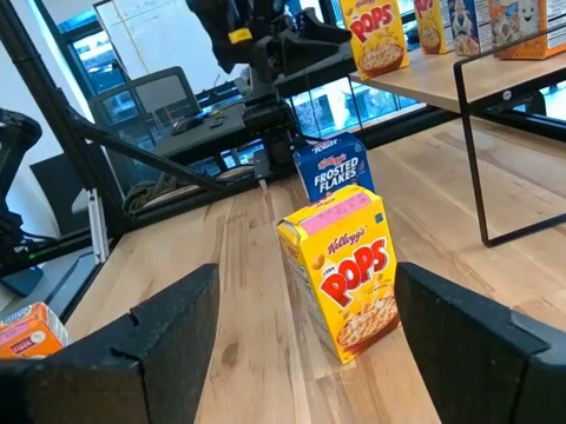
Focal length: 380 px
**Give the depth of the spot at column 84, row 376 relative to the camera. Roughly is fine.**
Somewhere near 4 cm.

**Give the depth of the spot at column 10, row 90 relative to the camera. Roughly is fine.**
Somewhere near 317 cm.

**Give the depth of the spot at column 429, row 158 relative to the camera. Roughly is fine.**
Somewhere near 62 cm.

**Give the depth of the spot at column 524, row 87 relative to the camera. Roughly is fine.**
Somewhere near 32 cm.

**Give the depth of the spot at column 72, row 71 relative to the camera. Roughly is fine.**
Somewhere near 342 cm.

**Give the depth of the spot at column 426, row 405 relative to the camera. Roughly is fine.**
Somewhere near 26 cm.

